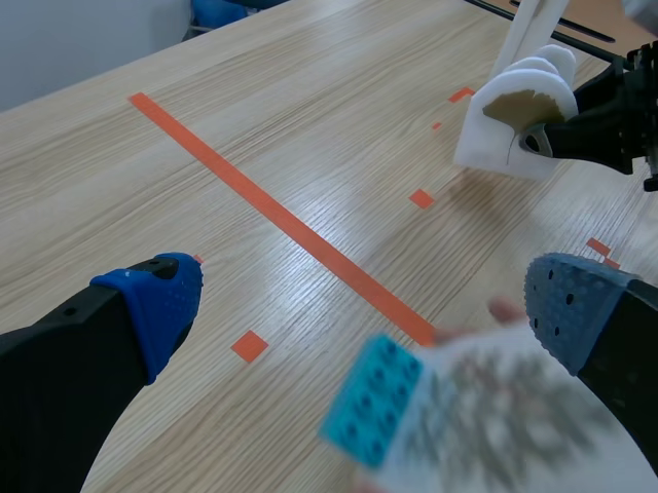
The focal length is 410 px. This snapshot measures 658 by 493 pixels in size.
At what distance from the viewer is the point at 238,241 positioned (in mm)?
357

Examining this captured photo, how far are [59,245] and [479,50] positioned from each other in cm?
57.4

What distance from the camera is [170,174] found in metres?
0.40

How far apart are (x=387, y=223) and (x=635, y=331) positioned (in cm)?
30.8

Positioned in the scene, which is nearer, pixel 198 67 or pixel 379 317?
pixel 379 317

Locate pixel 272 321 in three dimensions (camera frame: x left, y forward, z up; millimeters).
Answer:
(46, 316, -53)

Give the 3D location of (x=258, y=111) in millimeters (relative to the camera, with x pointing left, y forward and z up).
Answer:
(85, 462, 165)

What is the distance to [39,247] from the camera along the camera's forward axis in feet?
1.12

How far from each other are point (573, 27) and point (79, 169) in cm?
72.4

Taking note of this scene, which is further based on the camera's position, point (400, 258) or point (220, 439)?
point (400, 258)

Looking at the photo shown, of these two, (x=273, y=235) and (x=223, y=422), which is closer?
(x=223, y=422)

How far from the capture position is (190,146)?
0.42 meters

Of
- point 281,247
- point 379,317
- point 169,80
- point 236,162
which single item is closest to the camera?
point 379,317

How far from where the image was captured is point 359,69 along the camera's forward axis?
0.52 meters

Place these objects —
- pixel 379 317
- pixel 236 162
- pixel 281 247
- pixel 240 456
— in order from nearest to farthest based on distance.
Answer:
pixel 240 456 → pixel 379 317 → pixel 281 247 → pixel 236 162

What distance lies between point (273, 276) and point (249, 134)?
18.5 centimetres

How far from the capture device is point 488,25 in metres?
0.61

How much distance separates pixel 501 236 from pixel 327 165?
18.5cm

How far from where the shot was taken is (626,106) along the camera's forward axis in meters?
0.28

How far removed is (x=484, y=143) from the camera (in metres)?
0.38

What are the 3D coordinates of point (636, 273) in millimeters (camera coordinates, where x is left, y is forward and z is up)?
(-278, 366, -17)

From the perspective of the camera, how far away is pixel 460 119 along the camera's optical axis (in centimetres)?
47.9

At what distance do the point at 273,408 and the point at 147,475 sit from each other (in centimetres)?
8.7
